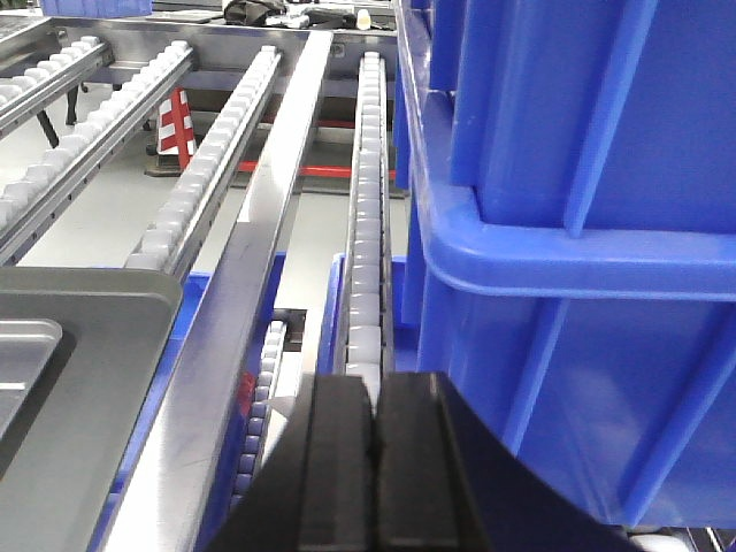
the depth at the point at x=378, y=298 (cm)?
45.7 cm
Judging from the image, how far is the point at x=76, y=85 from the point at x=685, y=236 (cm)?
93.6 cm
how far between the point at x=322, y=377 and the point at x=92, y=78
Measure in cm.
105.3 cm
